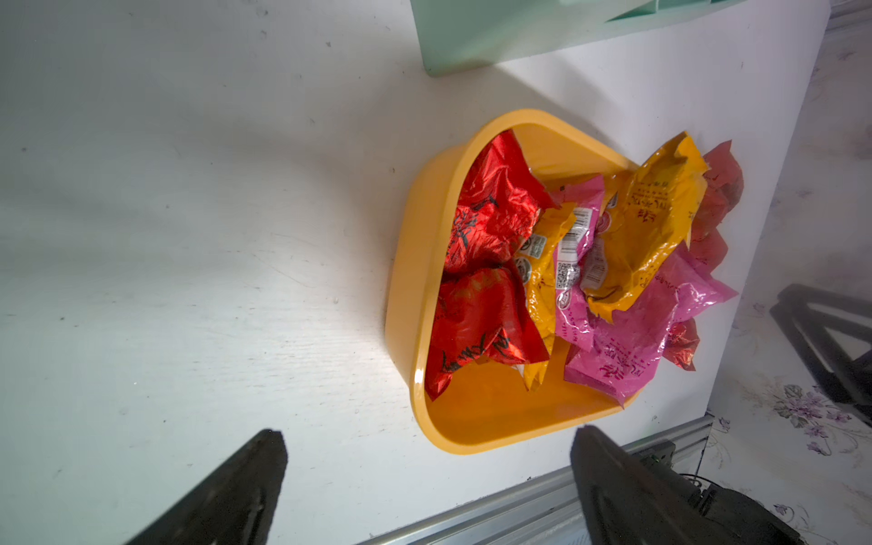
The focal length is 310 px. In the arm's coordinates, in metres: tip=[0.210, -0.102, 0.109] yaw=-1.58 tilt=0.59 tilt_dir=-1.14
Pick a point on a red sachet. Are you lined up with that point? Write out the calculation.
Red sachet: at (504, 197)
Where the gripper would land: (343, 326)
Gap right in the picture ≈ 0.073 m
Gap up in the picture ≈ 0.069 m
Picture right, in the arm's axes = (cos(yaw), sin(yaw)) = (cos(-1.58), sin(-1.58)) = (-0.009, -1.000)
Picture up, in the arm's axes = (-sin(yaw), cos(yaw)) = (1.000, -0.009)
Move = gap right · picture right + gap up · picture up = 0.073 · (-0.009, -1.000) + 0.069 · (1.000, -0.009) = (0.068, -0.074) m
New position = tip + move = (0.210, -0.102) + (0.068, -0.074) = (0.278, -0.176) m
Distance to move = √(0.068² + (-0.074)²) = 0.100 m
Lined up (within 0.02 m)? 0.100 ≥ 0.02, so no
